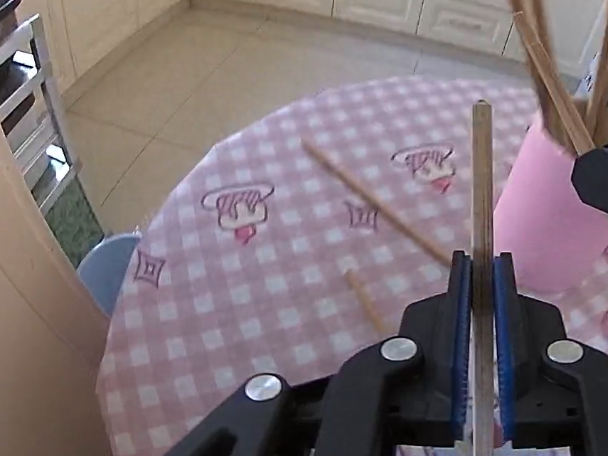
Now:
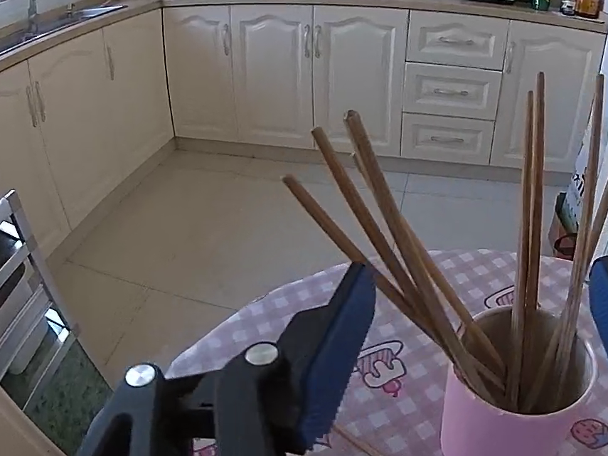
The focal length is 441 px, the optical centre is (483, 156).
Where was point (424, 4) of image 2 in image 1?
out of view
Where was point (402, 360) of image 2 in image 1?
[452, 162]
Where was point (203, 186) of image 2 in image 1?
[214, 42]
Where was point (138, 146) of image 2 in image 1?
[153, 0]
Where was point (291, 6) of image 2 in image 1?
out of view
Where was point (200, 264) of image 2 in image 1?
[205, 116]
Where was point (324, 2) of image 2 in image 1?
out of view
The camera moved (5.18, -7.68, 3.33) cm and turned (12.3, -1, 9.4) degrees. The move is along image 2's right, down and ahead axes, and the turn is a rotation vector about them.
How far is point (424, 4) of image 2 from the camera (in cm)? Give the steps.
In image 1: out of view, so can't triangulate
Depth ≈ 165.6 cm
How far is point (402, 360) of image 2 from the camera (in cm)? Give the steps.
In image 1: (452, 162)
Lens distortion: too large to triangulate
Depth ≈ 31.9 cm
